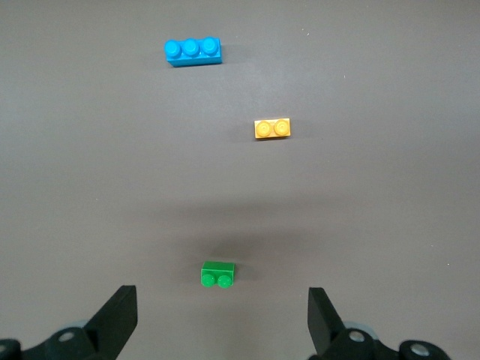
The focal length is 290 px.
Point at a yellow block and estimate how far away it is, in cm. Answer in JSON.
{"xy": [272, 129], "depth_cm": 51.9}
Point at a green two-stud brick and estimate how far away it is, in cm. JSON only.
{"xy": [217, 275], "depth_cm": 57.0}
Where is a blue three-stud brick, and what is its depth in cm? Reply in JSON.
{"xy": [193, 51], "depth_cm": 49.0}
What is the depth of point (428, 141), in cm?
55.1
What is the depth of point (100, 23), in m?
0.531
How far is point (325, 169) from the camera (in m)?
0.565
